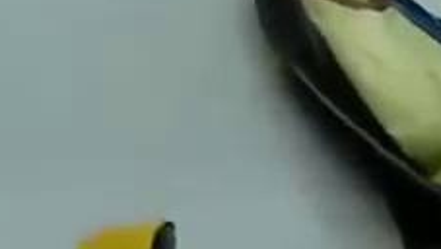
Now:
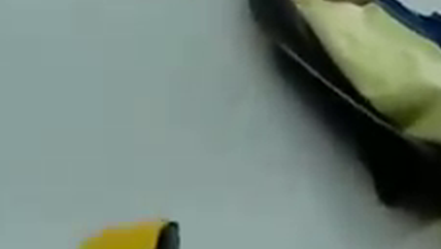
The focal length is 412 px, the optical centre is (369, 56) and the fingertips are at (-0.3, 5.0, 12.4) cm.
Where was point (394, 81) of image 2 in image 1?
[424, 117]
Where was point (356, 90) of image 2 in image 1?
[380, 125]
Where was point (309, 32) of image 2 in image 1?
[326, 51]
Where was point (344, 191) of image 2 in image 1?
[365, 234]
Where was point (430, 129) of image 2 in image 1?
out of view
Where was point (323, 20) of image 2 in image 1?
[340, 34]
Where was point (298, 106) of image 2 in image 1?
[311, 127]
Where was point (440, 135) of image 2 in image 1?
out of view
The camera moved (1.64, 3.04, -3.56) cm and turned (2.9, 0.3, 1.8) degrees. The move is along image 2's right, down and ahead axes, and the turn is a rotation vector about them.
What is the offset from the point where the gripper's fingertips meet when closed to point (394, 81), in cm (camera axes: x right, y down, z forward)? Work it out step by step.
Same point in image 1: (424, 117)
Lens distortion: small
Corrected for the turn = (424, 117) rotated by (-2.9, -0.3, -1.8) degrees = (425, 137)
Disparity in y = 137 - 81 = 56 px
Pixels from centre = 137 - 56 = 81 px
Depth = (focal length × move down - pixels from centre × move ahead) / disparity = (412 × 3.04 - 81 × (-3.56)) / 56 = (1252.48 - (-288.36)) / 56 = 1540.84 / 56 = 27.5 cm
Right of the camera = (x - centre x) × depth / focal length = (394 - 369) × 27.5 / 412 = 1.7 cm
Down from the camera = (y - centre y) × depth / focal length = (81 - 56) × 27.5 / 412 = 1.7 cm
From the fingertips = (right, down, depth) - fingertips = (1.7, 1.7, 27.5) - (-0.3, 5.0, 12.4) = (2.0, -3.3, 15.1) cm
Between the fingers? no
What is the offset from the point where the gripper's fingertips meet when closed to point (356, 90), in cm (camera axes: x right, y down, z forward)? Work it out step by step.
Same point in image 1: (380, 125)
Lens distortion: small
Corrected for the turn = (380, 125) rotated by (-2.9, -0.3, -1.8) degrees = (380, 146)
Disparity in y = 146 - 90 = 56 px
Pixels from centre = 146 - 56 = 90 px
Depth = (focal length × move down - pixels from centre × move ahead) / disparity = (412 × 3.04 - 90 × (-3.56)) / 56 = (1252.48 - (-320.4)) / 56 = 1572.88 / 56 = 28.1 cm
Right of the camera = (x - centre x) × depth / focal length = (356 - 369) × 28.1 / 412 = -0.9 cm
Down from the camera = (y - centre y) × depth / focal length = (90 - 56) × 28.1 / 412 = 2.3 cm
From the fingertips = (right, down, depth) - fingertips = (-0.9, 2.3, 28.1) - (-0.3, 5.0, 12.4) = (-0.6, -2.7, 15.7) cm
Between the fingers? no
